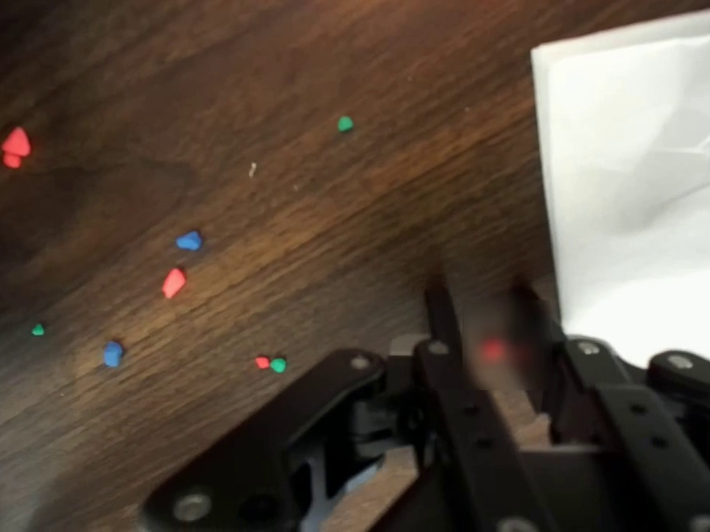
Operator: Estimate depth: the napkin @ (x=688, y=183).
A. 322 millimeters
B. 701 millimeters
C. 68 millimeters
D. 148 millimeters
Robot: D.
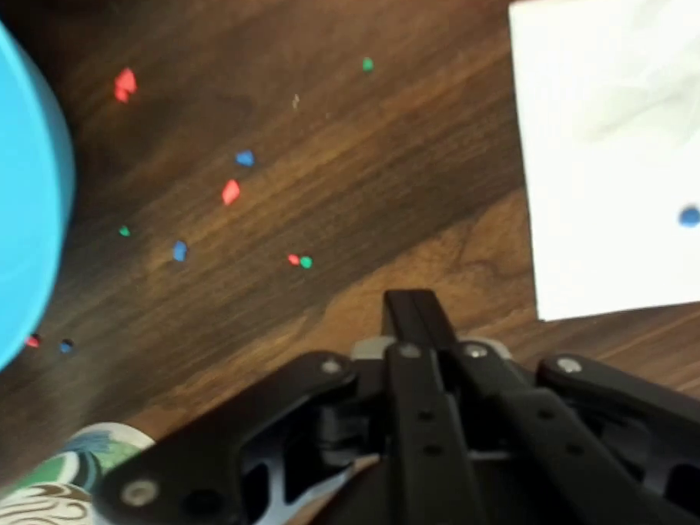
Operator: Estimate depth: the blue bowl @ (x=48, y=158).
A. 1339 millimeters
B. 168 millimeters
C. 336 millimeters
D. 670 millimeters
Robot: B.
